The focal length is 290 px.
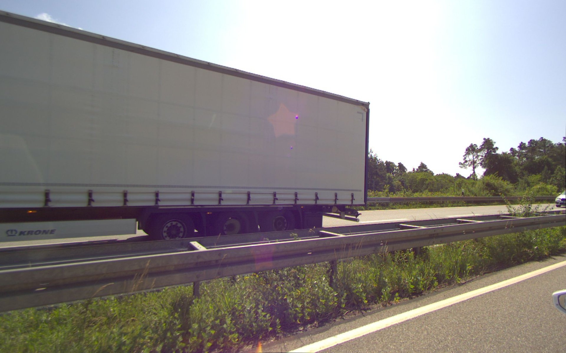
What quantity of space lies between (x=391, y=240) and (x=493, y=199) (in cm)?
2664

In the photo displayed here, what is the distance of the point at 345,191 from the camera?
8608 mm

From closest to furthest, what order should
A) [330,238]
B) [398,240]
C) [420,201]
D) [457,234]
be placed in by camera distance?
[330,238], [398,240], [457,234], [420,201]

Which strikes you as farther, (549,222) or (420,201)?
(420,201)

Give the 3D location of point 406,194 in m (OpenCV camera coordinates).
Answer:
(8.92, 1.09, 21.28)

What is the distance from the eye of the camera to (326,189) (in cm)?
819

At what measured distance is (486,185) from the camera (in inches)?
1053

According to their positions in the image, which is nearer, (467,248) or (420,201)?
(467,248)

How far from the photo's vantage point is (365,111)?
9029 millimetres

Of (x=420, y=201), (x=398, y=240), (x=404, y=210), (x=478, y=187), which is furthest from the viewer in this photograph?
(x=478, y=187)

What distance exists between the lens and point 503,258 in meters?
5.83

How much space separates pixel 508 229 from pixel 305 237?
510cm

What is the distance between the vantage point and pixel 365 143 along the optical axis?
29.5ft

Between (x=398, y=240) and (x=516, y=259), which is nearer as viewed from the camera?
(x=398, y=240)

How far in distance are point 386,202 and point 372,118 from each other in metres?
2.66

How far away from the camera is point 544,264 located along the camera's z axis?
5.54m

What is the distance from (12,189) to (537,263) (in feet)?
31.4

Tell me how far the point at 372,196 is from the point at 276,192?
3.53 metres

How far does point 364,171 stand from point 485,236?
3708mm

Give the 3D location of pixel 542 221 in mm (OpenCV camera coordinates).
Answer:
(6688, 1062, 7537)

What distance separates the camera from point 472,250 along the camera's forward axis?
19.3 feet

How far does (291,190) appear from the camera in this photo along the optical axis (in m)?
7.58

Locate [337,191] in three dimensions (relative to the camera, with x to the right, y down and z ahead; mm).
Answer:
(1558, 368, 8609)
